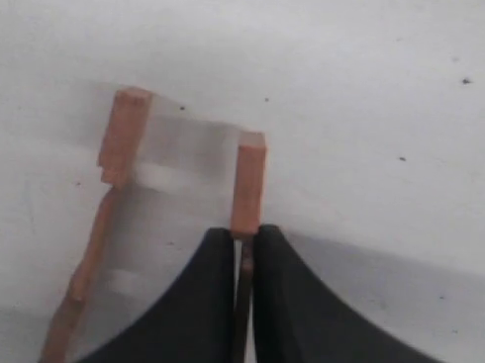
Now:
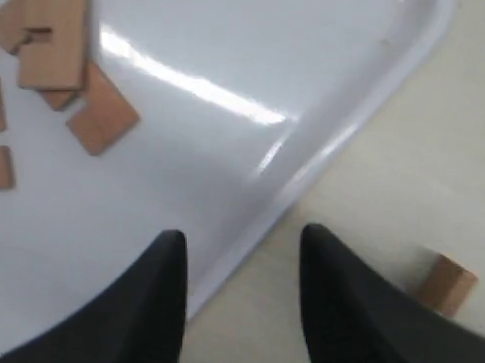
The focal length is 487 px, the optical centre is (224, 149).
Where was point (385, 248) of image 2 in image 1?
[42, 102]
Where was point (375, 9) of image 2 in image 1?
out of view
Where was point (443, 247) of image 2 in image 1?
[125, 76]
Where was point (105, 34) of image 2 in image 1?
out of view
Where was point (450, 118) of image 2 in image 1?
out of view
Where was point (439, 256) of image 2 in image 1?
[123, 91]
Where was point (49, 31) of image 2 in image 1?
out of view
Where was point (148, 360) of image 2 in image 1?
on the gripper
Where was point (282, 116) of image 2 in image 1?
out of view
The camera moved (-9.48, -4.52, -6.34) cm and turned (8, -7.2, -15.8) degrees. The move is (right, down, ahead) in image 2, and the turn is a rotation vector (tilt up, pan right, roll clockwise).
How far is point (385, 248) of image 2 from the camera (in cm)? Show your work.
Match in image 1: (42, 102)
Lens distortion: small
Without the rotation = (42, 102) rotated by (-8, 7.2, 15.8) degrees = (119, 132)
Parallax in x = 119 - 385 = -266 px
Pixels from centre = 119 - 224 = -105 px
Depth = (focal length * move right - pixels from centre * move ahead) / parallax = (487 * (-9.48) - (-105) * (-6.34)) / (-266) = (-4616.76 - 665.7) / (-266) = -5282.46 / (-266) = 19.9 cm
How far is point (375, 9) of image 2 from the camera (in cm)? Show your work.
Match in image 1: out of view, so can't triangulate
Estimated depth ~ 19.8 cm
